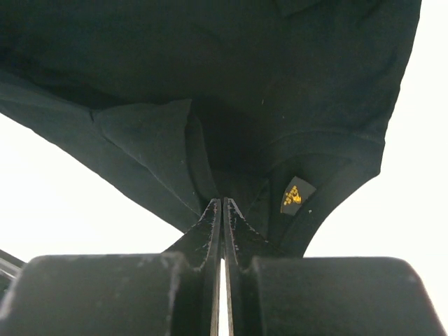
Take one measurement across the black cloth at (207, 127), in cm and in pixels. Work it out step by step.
Real size ≈ 43.6 cm
Endpoints: (29, 127), (386, 127)
Size in the image = 386 - 29 = 357 px
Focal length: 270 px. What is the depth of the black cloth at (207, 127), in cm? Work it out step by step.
Depth = focal length · real size / size in the image = 270 · 43.6 / 357 = 33.0 cm
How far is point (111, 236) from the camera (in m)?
0.410
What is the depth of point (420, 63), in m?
0.273
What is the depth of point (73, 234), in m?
0.428
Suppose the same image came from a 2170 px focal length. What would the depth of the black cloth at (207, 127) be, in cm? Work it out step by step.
Depth = focal length · real size / size in the image = 2170 · 43.6 / 357 = 265.0 cm
